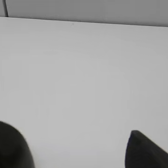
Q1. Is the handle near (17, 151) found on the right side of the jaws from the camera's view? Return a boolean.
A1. false

